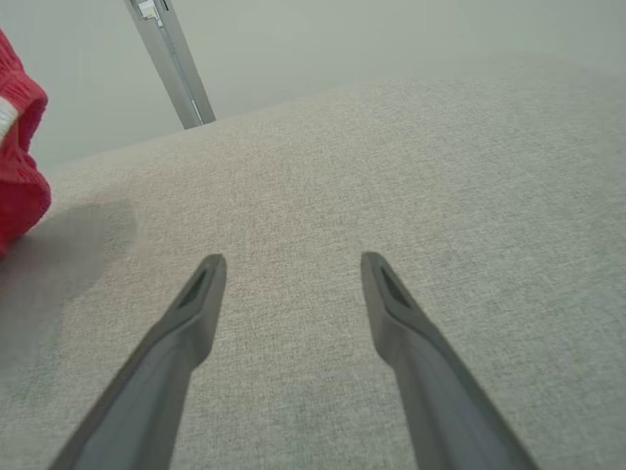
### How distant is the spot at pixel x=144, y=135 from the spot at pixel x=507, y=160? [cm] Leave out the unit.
70.3

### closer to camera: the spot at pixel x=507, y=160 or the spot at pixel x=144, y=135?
spot at pixel x=507, y=160

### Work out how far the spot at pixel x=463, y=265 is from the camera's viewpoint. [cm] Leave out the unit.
18.3

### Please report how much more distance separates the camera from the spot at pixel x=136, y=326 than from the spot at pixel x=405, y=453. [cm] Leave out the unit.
5.4

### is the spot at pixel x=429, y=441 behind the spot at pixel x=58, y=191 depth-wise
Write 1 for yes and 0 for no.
0

